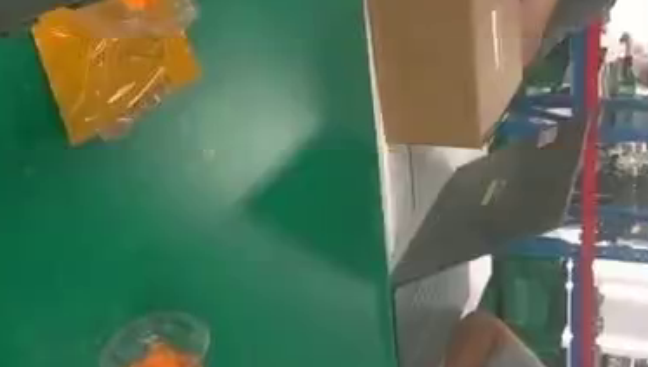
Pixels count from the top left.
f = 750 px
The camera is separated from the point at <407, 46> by 32.1 inches.
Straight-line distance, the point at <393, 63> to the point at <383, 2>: 2.8 inches.
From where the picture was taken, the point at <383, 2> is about 31.6 inches away.
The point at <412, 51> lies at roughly 32.1 inches from the camera.
